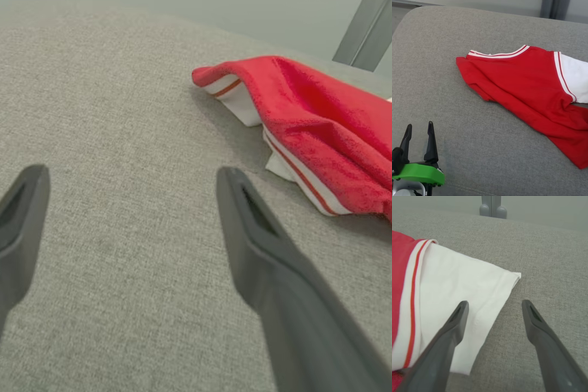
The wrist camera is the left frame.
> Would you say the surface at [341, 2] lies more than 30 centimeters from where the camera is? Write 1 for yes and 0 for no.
1
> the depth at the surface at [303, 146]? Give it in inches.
about 9.4 inches
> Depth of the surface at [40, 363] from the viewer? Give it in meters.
about 0.164 meters
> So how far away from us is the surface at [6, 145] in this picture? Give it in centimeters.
about 23.3 centimeters
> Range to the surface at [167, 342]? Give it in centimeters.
about 18.3 centimeters
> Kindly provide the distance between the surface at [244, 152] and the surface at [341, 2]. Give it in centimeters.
about 54.4 centimeters
